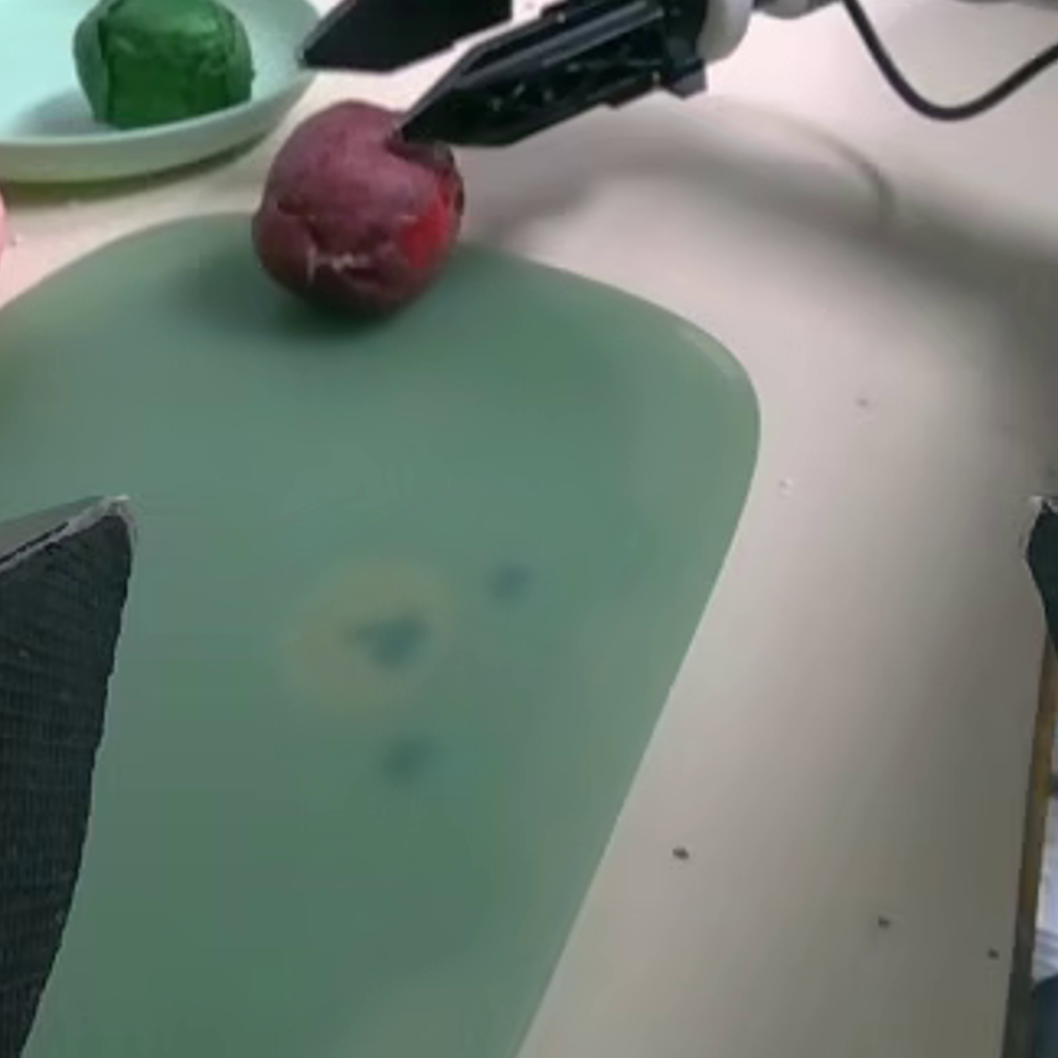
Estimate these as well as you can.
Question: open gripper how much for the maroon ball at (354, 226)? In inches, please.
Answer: 2.1

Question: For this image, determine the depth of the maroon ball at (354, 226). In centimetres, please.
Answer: 33.3

